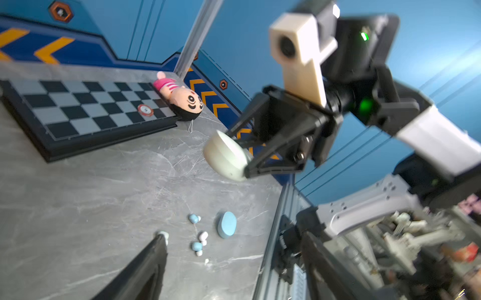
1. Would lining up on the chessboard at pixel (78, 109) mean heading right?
No.
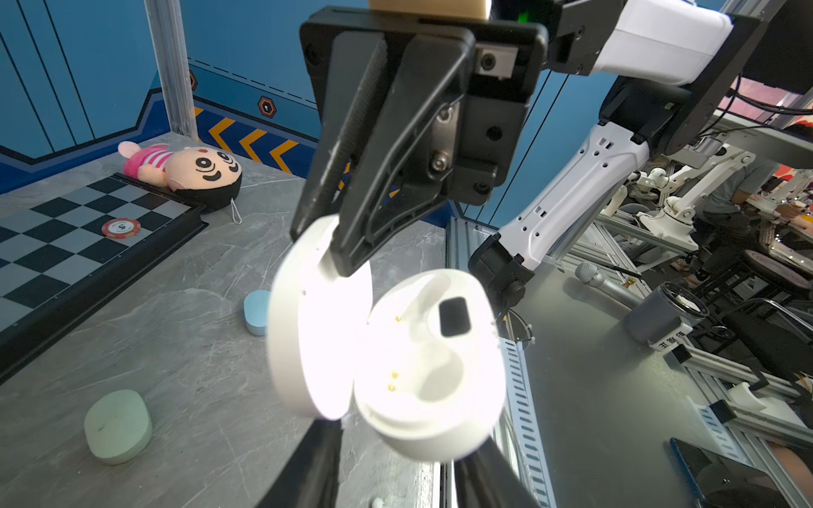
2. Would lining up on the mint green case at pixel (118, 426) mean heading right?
No.
